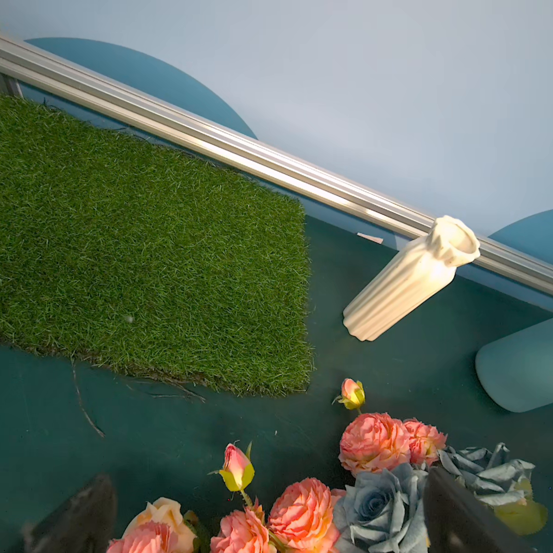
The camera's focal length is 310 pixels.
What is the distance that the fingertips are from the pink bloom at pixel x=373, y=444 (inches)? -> 9.6
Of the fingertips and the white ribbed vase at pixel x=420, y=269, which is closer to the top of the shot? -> the white ribbed vase at pixel x=420, y=269
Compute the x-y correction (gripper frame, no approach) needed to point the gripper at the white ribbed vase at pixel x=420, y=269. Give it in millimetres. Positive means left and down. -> (-150, 26)
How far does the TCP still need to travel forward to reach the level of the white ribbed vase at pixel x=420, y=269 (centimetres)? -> 22.2
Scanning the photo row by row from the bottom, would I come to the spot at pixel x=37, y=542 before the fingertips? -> yes
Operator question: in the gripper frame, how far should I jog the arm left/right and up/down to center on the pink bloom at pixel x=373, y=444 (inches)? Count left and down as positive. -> (-4.0, 6.5)
